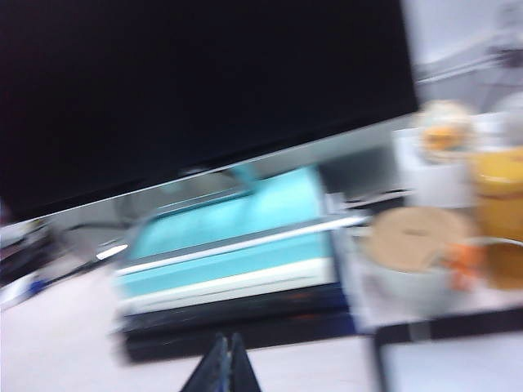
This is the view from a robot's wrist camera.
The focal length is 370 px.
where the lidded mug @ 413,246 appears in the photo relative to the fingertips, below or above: above
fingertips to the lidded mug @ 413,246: 312 millimeters
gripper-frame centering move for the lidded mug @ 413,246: right: 149 millimeters; down: 153 millimeters
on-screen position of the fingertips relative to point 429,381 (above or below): above
